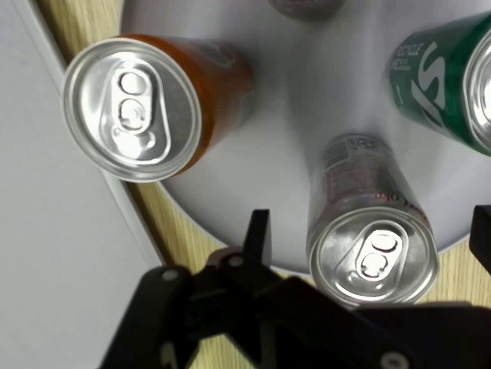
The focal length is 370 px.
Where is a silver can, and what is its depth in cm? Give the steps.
Location: (371, 247)
Opposite edges: (309, 223), (425, 215)
Span in pixels = √((425 − 309)² + (223 − 215)²) = 116 px
Actual span ≈ 4.9 cm
Distance from the camera = focal length × actual span / span in pixels = 370 × 4.9 / 116 = 15.6 cm
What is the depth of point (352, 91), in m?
0.235
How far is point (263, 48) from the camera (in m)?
0.229
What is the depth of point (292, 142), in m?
0.247
